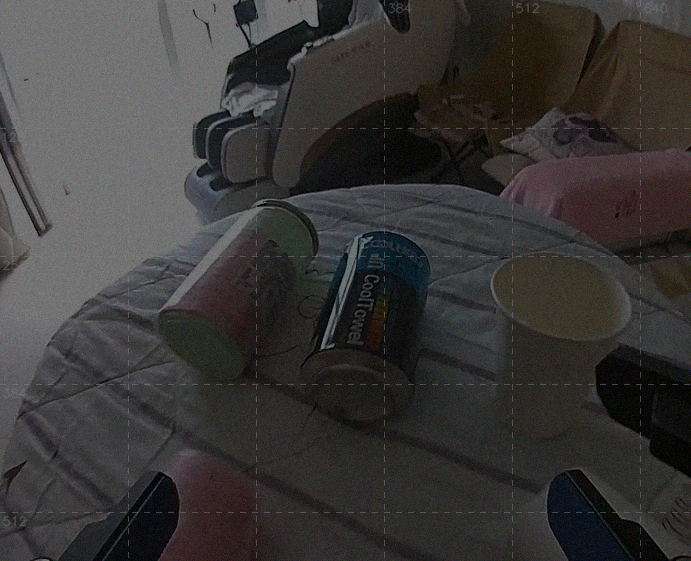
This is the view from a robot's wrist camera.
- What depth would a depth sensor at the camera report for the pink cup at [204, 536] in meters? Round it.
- 0.16 metres
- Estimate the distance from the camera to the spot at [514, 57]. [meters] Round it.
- 1.69 metres
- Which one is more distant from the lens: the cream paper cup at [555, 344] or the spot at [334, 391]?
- The spot at [334, 391]
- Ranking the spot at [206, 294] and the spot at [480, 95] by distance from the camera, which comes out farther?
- The spot at [480, 95]
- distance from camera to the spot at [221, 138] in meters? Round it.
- 1.70 metres
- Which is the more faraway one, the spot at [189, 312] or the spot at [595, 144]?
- The spot at [595, 144]
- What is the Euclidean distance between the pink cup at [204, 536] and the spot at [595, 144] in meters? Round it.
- 1.29 metres
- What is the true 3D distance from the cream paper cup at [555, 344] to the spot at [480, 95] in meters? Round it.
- 1.95 metres
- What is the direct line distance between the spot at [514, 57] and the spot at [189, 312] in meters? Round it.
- 1.94 metres
